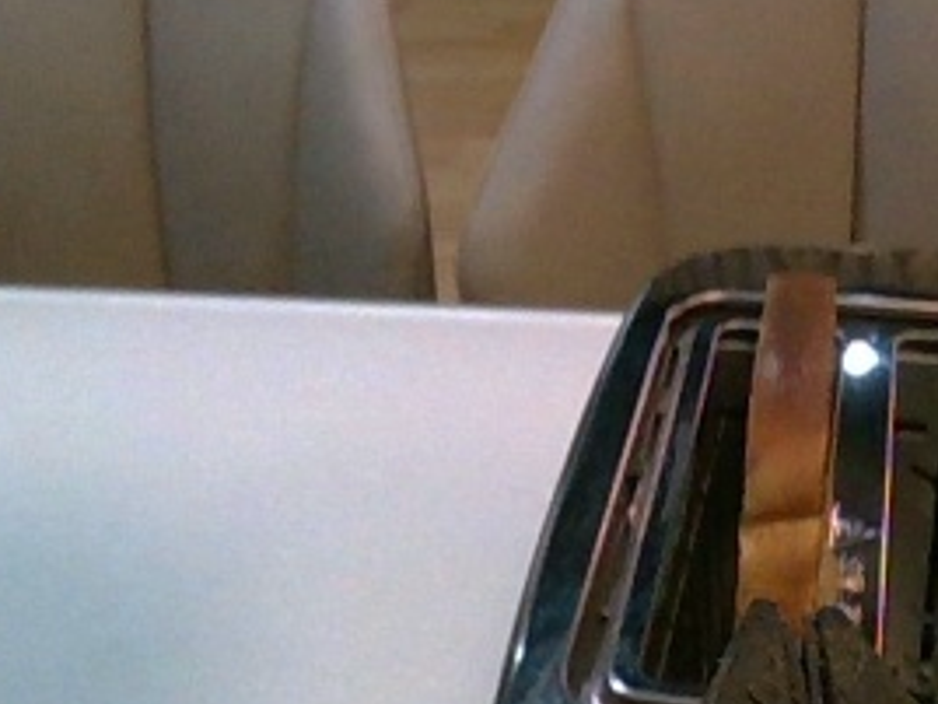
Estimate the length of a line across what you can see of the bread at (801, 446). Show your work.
Real size ≈ 1.9 cm
Opposite edges: (746, 445), (833, 447)
Apparent size = sqrt((833 - 746)^2 + (447 - 445)^2) = 87 px
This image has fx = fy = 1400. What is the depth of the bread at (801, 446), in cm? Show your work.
Distance = focal length * real size / apparent size = 1400 * 1.9 / 87 = 30.6 cm
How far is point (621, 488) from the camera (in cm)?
35.9
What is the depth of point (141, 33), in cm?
97.3
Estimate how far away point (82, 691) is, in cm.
54.9
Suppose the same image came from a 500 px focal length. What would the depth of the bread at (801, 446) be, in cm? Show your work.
Distance = focal length * real size / apparent size = 500 * 1.9 / 87 = 10.9 cm
